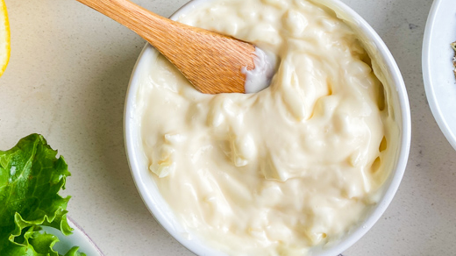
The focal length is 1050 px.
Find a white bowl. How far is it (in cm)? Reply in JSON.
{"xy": [316, 253], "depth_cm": 34.8}
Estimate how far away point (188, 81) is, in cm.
35.7
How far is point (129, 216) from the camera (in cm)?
37.4
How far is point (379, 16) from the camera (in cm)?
38.2
